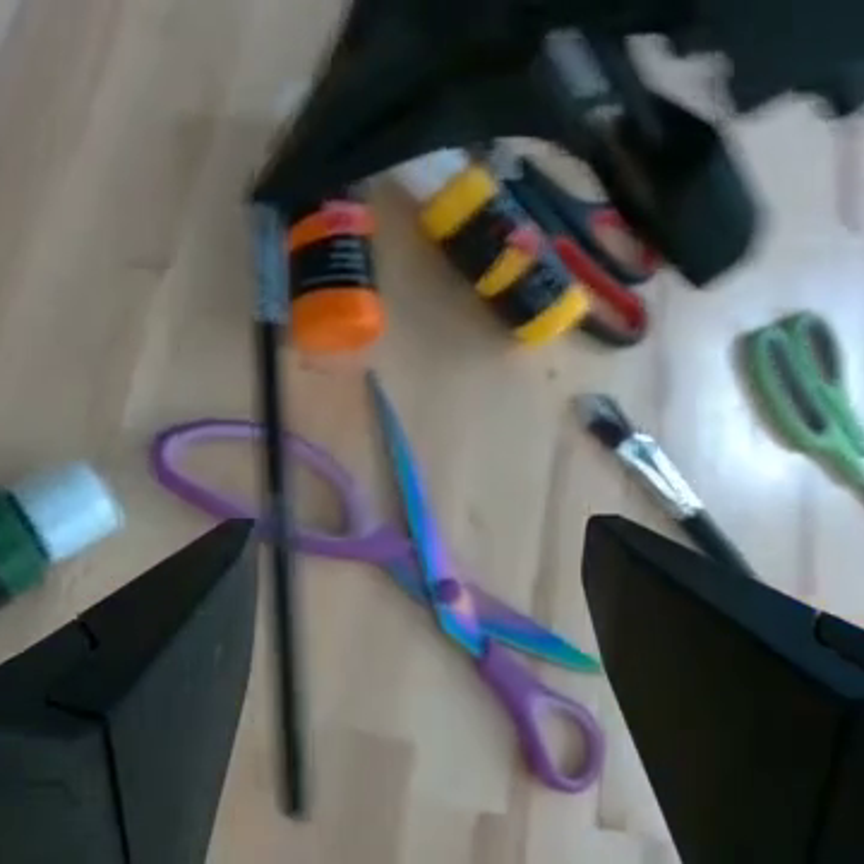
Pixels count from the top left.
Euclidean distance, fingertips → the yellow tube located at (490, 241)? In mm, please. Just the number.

229

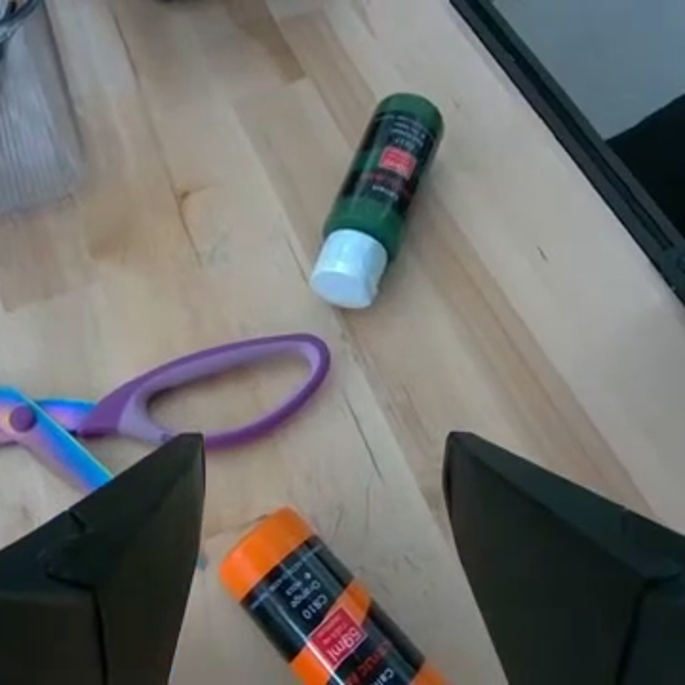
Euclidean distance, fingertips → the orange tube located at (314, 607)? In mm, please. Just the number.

96

